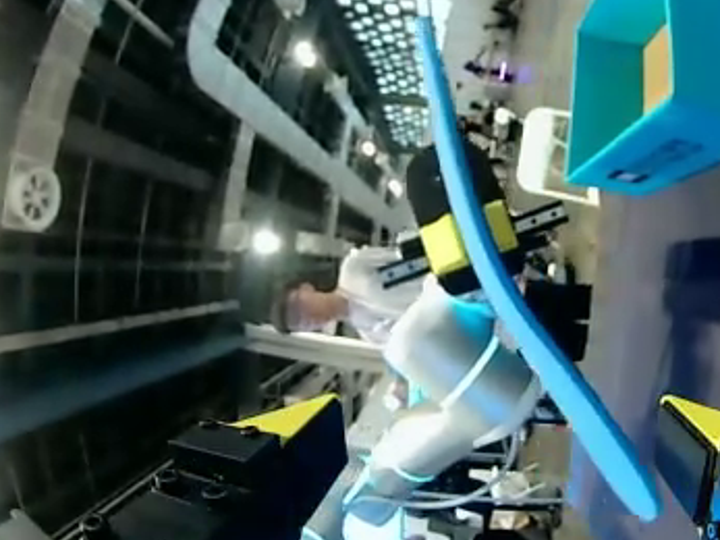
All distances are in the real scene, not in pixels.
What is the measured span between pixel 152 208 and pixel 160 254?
1.983 ft

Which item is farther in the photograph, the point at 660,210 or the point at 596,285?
the point at 596,285

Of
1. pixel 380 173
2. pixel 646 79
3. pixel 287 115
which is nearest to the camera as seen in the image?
pixel 646 79

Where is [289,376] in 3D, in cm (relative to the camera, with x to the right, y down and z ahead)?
(-133.1, 186.7, 762.9)

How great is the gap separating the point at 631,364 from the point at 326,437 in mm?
660

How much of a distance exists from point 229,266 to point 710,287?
693.8cm

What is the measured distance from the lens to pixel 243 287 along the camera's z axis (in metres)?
7.185

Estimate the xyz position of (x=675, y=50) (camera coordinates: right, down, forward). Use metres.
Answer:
(0.263, -0.197, 0.273)

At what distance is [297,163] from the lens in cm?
792.4

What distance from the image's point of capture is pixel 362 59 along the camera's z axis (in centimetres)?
791.0

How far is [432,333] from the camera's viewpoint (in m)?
0.457

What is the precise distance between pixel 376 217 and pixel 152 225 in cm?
461.9

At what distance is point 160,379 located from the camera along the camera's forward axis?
5312 millimetres

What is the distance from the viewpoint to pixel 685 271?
44.8 centimetres

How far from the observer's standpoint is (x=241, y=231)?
22.948 feet

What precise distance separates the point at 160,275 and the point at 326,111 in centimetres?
469.4

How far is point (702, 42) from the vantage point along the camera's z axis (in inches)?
10.54

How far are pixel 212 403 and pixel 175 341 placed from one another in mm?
1251

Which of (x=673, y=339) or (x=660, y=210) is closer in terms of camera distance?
(x=673, y=339)

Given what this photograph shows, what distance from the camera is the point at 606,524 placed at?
1.905 feet

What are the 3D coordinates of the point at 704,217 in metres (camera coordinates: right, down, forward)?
(0.411, -0.062, 0.406)

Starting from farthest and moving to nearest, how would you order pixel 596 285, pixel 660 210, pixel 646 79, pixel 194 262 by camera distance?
pixel 194 262 > pixel 596 285 > pixel 646 79 > pixel 660 210

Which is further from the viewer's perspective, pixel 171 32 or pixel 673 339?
pixel 171 32
